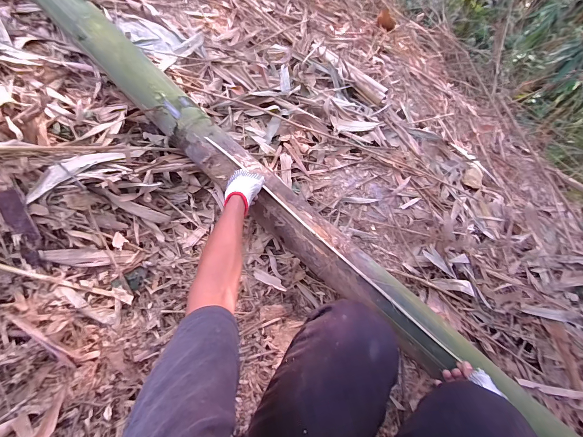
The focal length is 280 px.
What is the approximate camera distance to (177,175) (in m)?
0.788

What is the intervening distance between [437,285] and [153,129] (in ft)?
3.067

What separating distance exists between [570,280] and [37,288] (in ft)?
4.429

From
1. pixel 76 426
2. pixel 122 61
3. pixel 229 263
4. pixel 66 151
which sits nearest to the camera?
pixel 229 263

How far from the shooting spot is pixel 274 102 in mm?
966

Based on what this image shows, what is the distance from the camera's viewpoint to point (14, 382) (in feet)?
1.701

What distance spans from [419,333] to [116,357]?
2.122 ft

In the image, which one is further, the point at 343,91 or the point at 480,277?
the point at 343,91

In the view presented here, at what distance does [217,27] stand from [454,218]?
113.9cm

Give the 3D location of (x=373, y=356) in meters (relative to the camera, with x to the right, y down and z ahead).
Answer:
(0.101, 0.168, 0.343)

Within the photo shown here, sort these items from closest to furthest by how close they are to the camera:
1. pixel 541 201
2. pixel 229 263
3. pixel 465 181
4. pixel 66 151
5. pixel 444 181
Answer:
pixel 229 263, pixel 66 151, pixel 444 181, pixel 465 181, pixel 541 201

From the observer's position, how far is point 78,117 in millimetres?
769

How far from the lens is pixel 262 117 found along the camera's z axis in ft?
3.140

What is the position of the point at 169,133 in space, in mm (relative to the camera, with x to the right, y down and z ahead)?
(-322, -225, 741)

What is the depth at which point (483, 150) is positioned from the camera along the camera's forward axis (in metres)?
1.468

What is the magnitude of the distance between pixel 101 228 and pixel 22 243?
0.142 metres

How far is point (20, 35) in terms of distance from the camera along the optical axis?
0.836 meters

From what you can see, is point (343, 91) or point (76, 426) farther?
point (343, 91)

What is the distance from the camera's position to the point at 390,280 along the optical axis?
638mm

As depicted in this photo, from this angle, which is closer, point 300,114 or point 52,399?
point 52,399

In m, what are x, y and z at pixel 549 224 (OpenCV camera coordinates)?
(1.179, 0.026, 1.287)

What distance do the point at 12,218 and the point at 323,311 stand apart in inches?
26.78

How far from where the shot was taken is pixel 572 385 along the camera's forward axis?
0.711 metres
